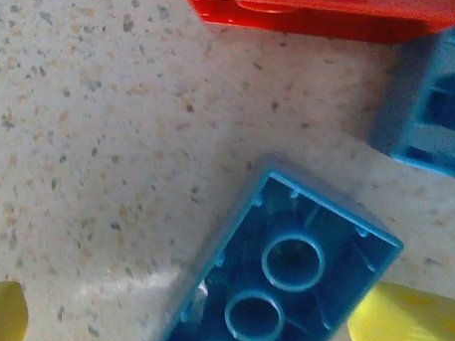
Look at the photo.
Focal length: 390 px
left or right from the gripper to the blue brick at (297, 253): right
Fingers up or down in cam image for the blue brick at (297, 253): up
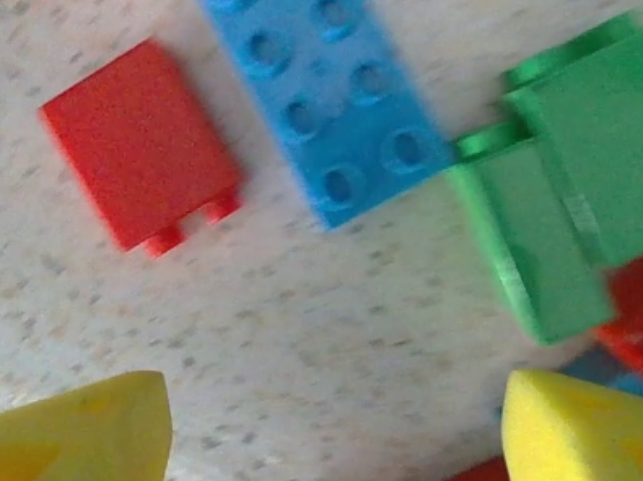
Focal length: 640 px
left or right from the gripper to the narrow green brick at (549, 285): right
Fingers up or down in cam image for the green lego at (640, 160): up
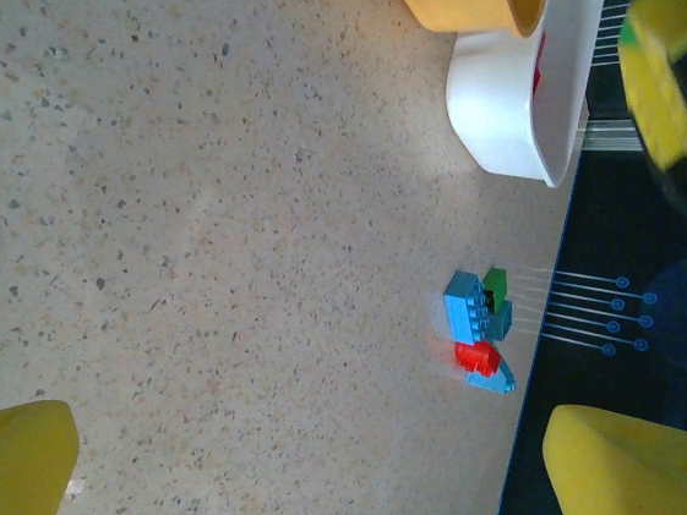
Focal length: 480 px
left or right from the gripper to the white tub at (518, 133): right
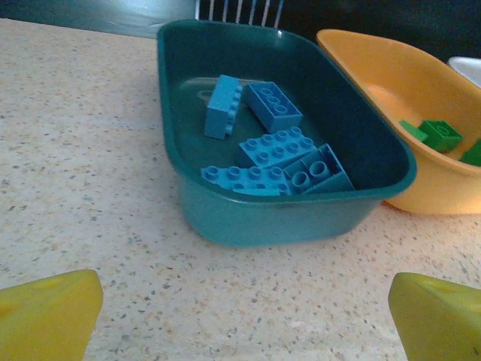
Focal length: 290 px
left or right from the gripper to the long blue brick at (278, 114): right
